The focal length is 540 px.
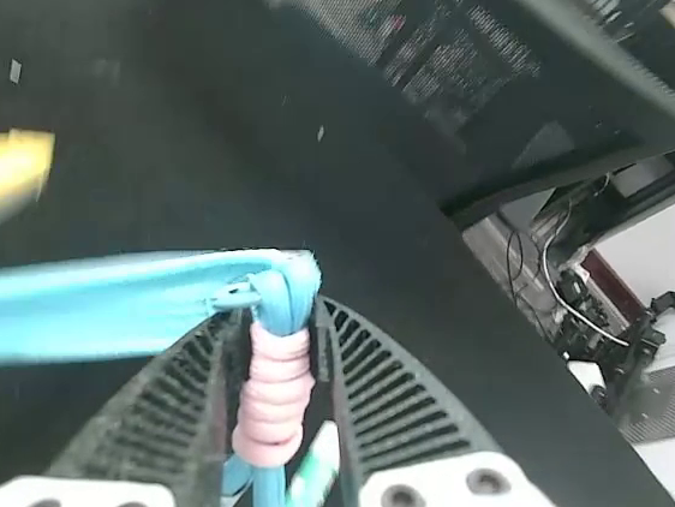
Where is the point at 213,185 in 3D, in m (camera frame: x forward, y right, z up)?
(0.415, -0.096, 0.052)

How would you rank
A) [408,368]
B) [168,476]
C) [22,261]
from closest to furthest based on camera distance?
[168,476] → [408,368] → [22,261]

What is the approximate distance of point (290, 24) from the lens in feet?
1.780

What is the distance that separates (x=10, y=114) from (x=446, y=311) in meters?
0.367

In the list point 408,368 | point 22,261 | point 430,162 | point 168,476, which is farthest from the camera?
point 430,162

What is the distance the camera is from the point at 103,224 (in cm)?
35.8

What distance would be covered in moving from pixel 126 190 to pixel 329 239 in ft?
0.534

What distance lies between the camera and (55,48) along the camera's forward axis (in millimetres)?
398

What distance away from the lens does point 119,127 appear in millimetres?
396

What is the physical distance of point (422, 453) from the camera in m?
0.088

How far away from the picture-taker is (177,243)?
1.244 ft

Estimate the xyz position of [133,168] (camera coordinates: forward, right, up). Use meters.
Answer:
(0.387, -0.148, 0.061)

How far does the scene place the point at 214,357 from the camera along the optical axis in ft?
0.360

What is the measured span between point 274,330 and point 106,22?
0.406 metres

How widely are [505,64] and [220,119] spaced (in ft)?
0.798

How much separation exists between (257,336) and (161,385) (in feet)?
0.107

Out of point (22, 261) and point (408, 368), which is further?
point (22, 261)

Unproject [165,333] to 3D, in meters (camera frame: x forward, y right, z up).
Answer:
(0.161, -0.051, -0.024)

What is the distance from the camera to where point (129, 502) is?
2.91 inches

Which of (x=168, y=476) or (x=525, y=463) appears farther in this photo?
(x=525, y=463)

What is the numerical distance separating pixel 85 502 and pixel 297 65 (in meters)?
0.499

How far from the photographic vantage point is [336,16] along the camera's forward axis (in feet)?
1.668

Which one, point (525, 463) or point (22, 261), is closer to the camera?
point (22, 261)
